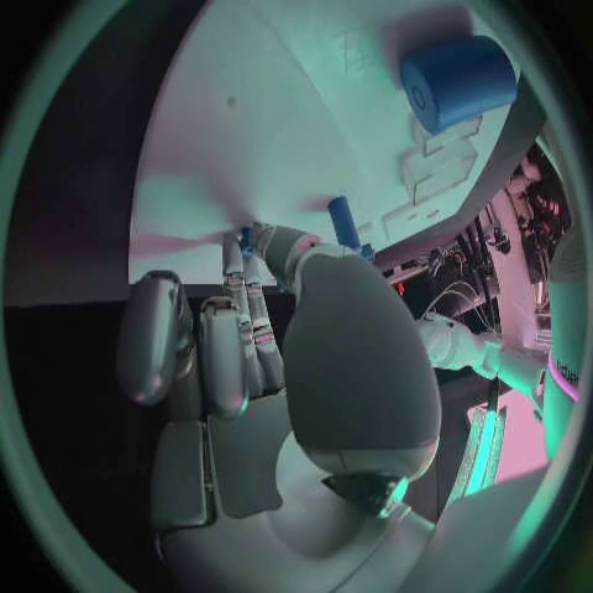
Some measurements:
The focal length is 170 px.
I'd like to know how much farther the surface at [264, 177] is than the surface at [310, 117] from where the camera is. Around 2.7 centimetres
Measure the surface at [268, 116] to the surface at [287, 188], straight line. Around 4.9 centimetres
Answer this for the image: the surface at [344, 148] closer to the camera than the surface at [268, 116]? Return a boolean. False
